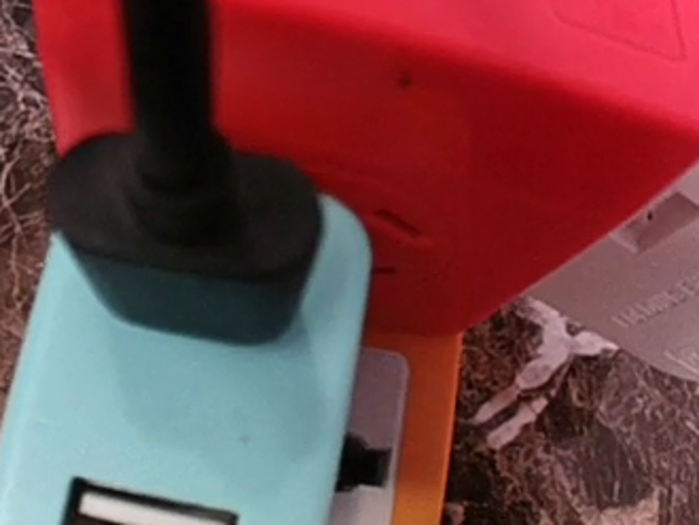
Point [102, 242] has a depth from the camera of 5.0 cm.
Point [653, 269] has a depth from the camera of 10.9 cm.
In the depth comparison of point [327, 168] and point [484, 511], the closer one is point [327, 168].
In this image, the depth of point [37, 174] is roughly 13.4 cm.
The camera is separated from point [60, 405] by 6.0 cm.
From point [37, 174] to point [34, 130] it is 1.0 cm.
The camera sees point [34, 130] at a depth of 13.6 cm.
